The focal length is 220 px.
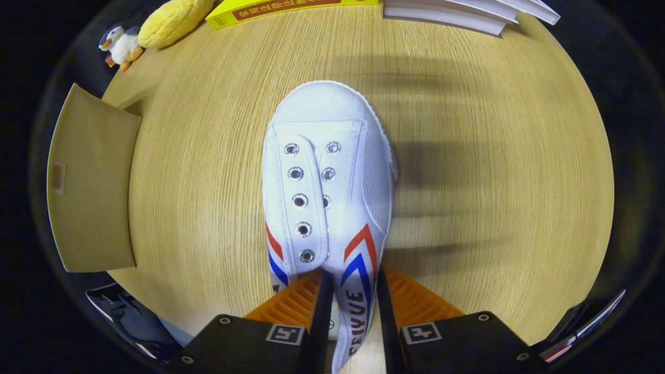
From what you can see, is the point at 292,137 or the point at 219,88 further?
the point at 219,88

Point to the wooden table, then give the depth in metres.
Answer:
[488,198], 0.147 metres

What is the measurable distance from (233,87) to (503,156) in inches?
11.13

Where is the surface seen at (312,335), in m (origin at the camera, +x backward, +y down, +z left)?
(-0.074, 0.072, 0.010)

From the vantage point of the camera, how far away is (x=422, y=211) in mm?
157

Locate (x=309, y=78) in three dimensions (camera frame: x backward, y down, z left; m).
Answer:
(-0.191, -0.119, 0.025)

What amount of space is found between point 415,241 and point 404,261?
2.0 centimetres

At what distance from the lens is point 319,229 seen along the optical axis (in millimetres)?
121

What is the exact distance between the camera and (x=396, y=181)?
0.539ft

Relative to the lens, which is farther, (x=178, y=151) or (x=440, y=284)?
(x=178, y=151)

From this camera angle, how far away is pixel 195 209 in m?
0.199

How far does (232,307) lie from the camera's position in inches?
7.07

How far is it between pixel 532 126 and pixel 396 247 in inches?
7.39

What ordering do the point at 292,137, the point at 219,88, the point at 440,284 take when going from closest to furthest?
1. the point at 292,137
2. the point at 440,284
3. the point at 219,88

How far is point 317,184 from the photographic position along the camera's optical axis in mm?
120

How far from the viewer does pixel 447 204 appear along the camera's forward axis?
0.154 metres

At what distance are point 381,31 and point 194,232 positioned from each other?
0.319 m

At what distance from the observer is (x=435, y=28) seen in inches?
6.86

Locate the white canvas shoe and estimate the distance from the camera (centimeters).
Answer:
[329,198], 12.0 centimeters

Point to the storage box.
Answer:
(91, 188)
